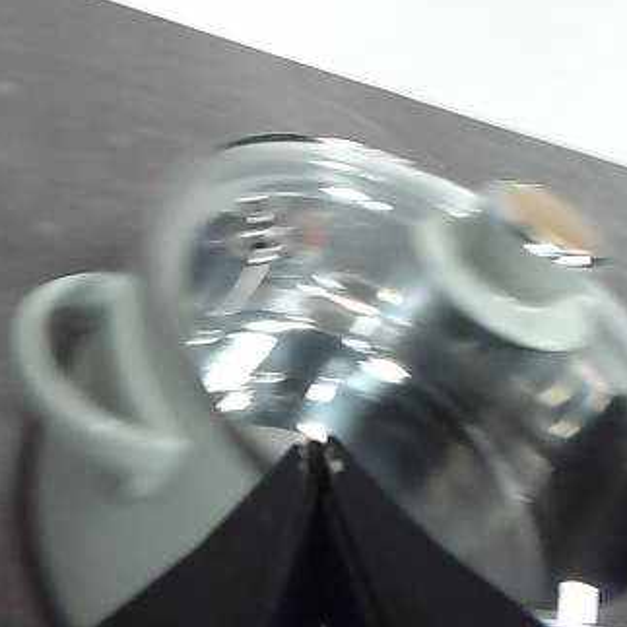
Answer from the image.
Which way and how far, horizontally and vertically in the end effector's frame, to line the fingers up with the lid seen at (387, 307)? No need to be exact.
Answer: right by 3 centimeters, down by 8 centimeters
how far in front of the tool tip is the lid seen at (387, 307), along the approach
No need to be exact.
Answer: around 28 centimeters
